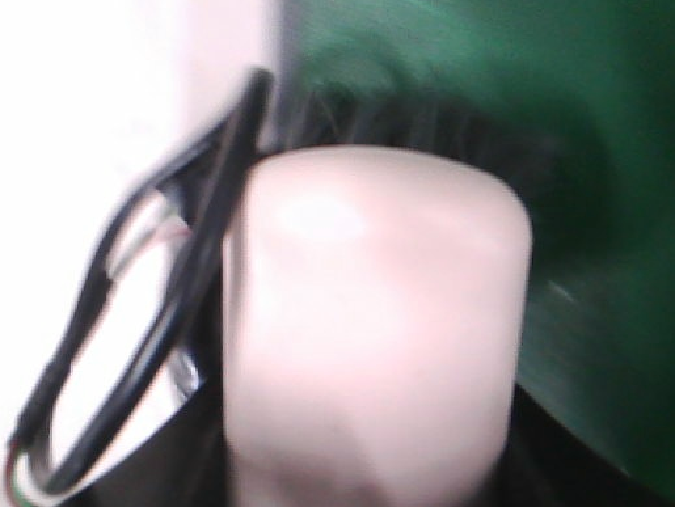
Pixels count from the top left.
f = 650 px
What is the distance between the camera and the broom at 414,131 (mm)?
Estimated at 154 mm.
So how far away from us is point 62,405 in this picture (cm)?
Approximately 24.3 cm.
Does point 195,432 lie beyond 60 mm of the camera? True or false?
True.
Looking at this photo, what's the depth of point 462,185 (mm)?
It's about 91 mm away.
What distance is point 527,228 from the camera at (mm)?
Its depth is about 96 mm.
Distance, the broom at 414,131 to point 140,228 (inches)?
Somewhere around 3.8 in.
